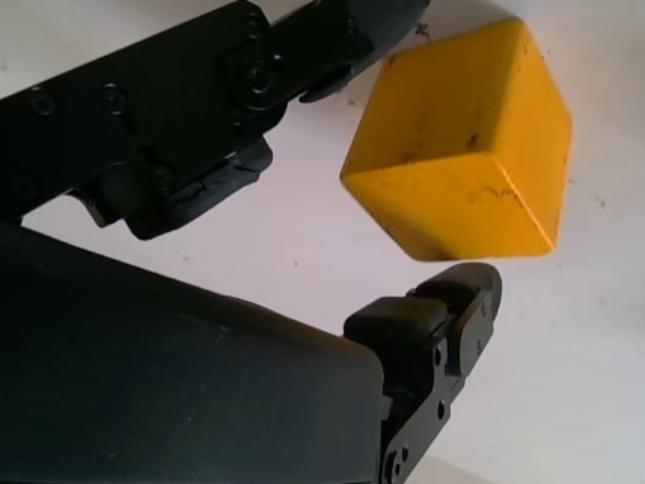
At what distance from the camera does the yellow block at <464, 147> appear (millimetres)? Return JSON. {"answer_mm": 138}
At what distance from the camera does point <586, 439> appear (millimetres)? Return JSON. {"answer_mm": 448}
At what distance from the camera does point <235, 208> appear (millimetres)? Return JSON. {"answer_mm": 311}
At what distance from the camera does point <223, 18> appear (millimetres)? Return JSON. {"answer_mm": 88}
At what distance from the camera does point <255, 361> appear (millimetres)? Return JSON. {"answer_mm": 73}
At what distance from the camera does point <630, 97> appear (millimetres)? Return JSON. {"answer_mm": 167}
